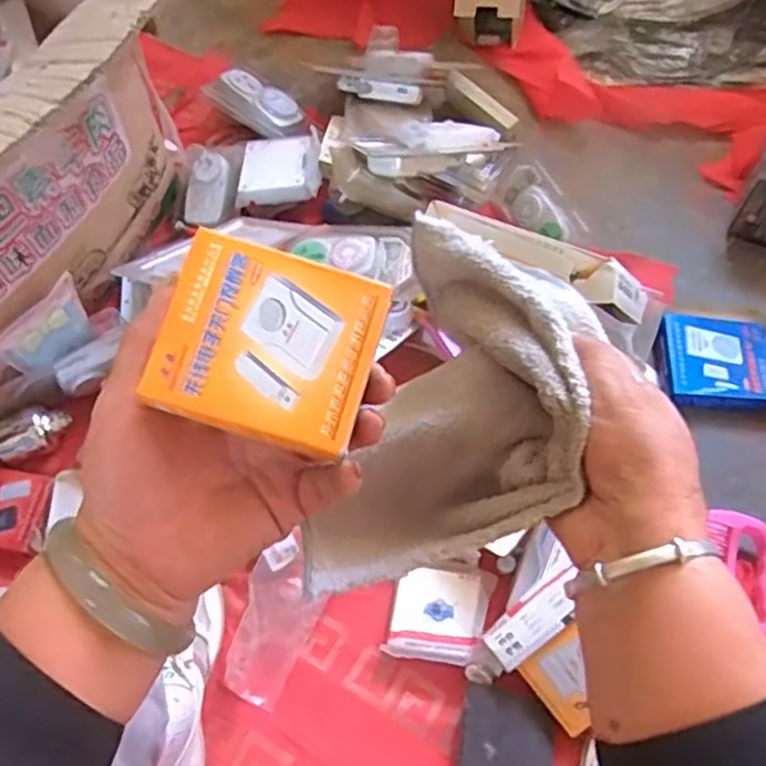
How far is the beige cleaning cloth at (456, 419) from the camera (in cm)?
37.2
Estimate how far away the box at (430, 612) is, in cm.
76.2
